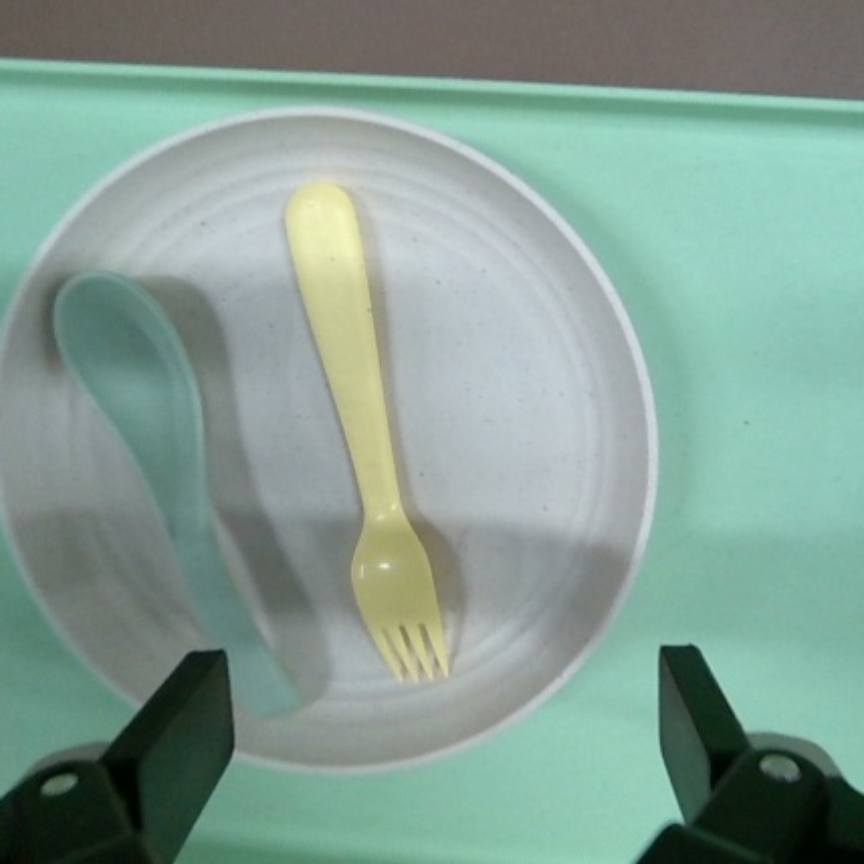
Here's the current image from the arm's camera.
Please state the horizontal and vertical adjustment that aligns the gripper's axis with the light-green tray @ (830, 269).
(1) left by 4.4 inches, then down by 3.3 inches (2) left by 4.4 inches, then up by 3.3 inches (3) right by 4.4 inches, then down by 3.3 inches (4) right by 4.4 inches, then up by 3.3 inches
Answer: (4)
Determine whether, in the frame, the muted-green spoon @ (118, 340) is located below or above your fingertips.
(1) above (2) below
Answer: (1)
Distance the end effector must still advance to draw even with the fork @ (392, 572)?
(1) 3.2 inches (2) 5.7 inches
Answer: (1)
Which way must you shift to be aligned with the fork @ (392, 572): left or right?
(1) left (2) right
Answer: (1)
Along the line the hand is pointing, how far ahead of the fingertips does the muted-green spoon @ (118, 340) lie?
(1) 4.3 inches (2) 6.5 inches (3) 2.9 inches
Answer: (3)
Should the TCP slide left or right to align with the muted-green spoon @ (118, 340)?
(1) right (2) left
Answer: (2)
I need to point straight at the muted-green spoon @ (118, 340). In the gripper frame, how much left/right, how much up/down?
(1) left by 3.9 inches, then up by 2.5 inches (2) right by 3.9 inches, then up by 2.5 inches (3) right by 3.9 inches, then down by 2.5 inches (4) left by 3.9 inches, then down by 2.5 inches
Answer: (1)
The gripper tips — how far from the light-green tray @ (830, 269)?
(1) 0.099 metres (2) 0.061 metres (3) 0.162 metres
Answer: (3)
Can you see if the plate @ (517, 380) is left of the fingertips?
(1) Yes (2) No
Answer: (2)
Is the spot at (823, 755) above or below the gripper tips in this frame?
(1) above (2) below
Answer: (2)
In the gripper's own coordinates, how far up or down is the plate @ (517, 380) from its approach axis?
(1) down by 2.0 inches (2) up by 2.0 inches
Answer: (2)
